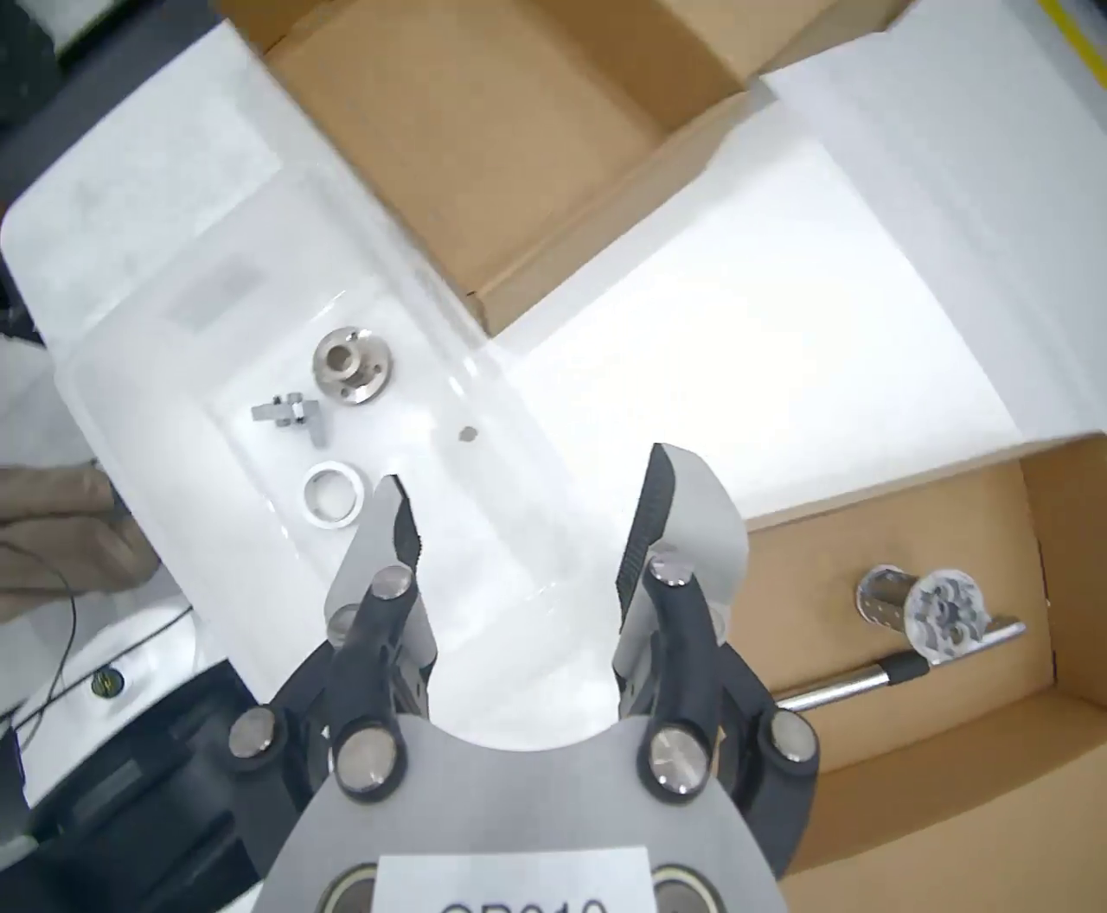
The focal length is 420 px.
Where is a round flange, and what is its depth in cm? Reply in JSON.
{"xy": [351, 362], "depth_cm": 29.4}
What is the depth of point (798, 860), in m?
0.228
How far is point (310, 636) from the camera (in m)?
0.299
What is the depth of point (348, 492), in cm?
30.7
